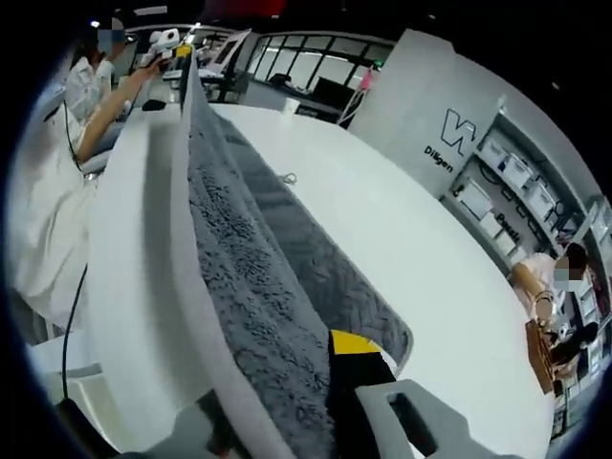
In camera coordinates, the white counter at (x=402, y=249) has a depth of 15 inches.
Compared with pixel (x=283, y=253), pixel (x=332, y=112) is farther from the lens by 87 inches.
The estimated depth of pixel (x=340, y=229) from the camera is 13 inches.
A string stretched from pixel (x=364, y=96) to the white counter at (x=402, y=249) would measure 113 inches.
The depth of pixel (x=477, y=196) is 65 inches.
